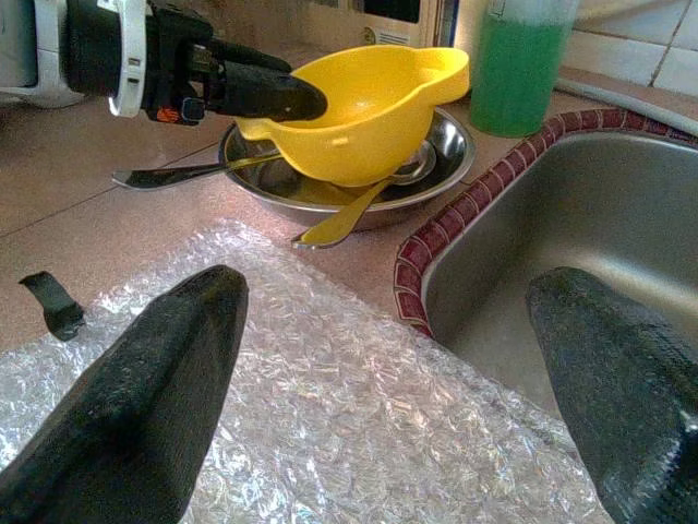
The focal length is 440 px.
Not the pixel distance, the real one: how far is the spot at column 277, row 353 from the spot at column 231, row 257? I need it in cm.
Close to 6.8 cm.
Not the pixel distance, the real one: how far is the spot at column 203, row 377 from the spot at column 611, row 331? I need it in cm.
Close to 6.8 cm.
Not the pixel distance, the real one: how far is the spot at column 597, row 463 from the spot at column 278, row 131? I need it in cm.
Close to 21.8 cm.
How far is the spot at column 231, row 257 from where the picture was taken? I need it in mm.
The camera is 229 mm from the spot at column 231, row 257.
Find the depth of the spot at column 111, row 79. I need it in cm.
Around 21.8 cm.
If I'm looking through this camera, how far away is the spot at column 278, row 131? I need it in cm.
I'd say 24.7 cm.
